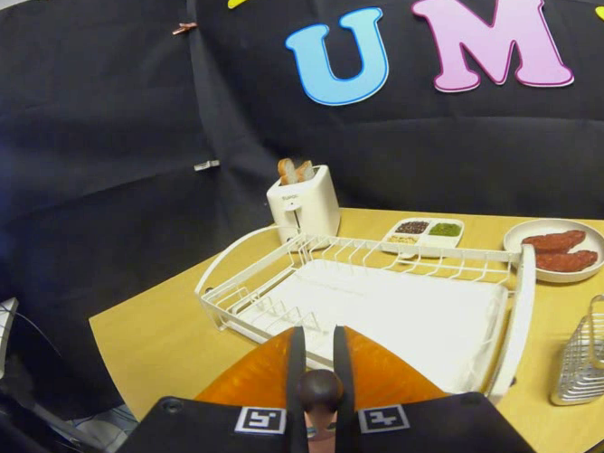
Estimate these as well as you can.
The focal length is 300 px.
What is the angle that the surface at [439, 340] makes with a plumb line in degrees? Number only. 89
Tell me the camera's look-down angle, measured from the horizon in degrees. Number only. 20
